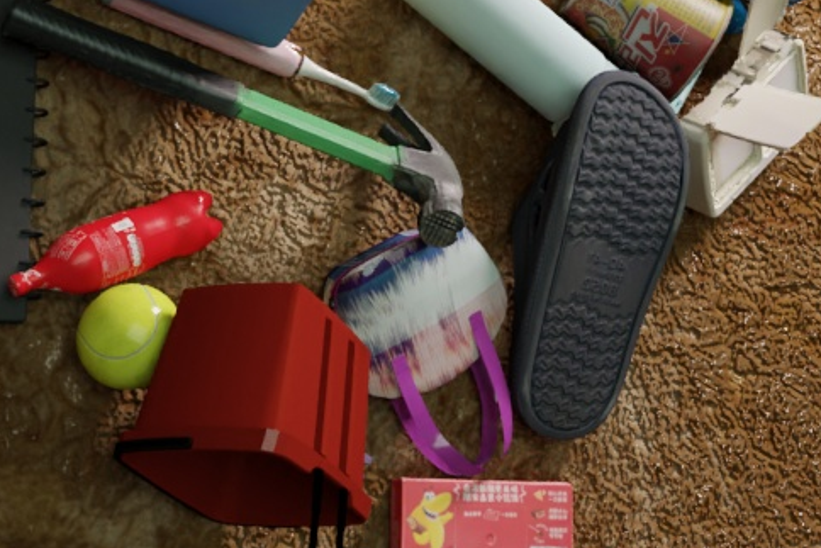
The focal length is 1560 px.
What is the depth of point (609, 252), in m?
1.104
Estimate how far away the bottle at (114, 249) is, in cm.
99.0
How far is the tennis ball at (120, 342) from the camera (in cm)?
97.3
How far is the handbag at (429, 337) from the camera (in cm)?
107.4
